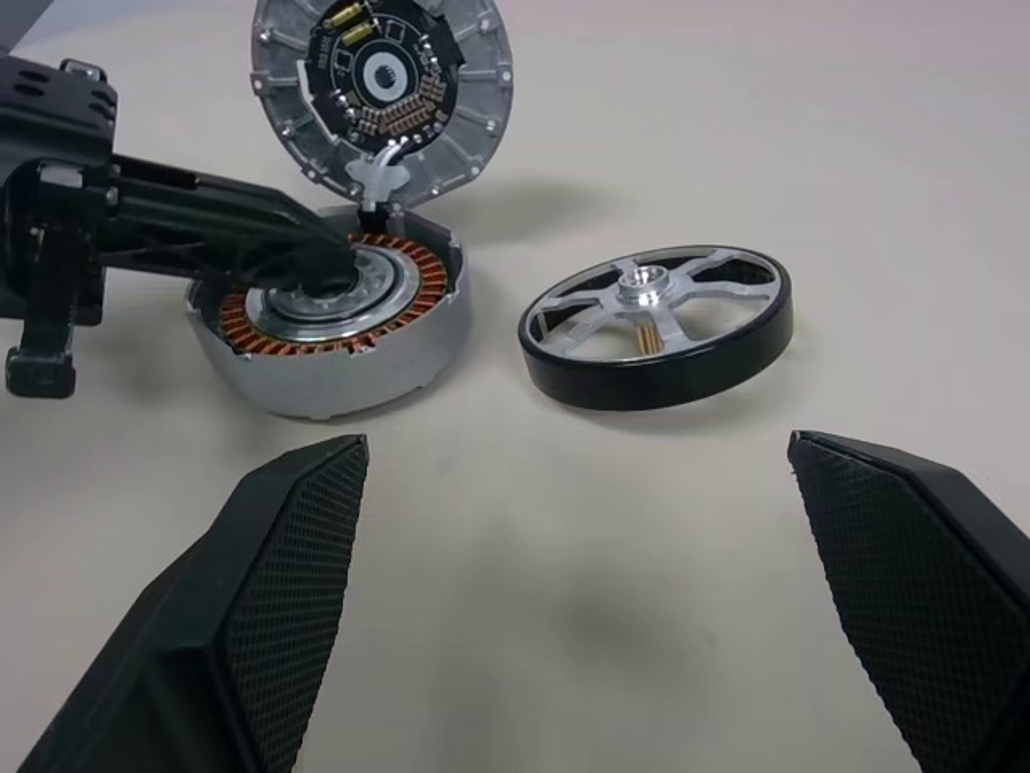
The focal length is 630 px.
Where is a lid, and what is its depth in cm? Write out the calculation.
Location: (383, 95)
Opposite edges: (263, 104), (510, 104)
Span in pixels = 510 - 263 = 247 px
True span ~ 8.9 cm
Distance = focal length * true span / span in pixels = 630 * 8.9 / 247 = 22.7 cm
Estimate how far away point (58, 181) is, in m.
0.150
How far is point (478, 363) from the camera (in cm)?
21.4
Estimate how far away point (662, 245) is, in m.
0.253
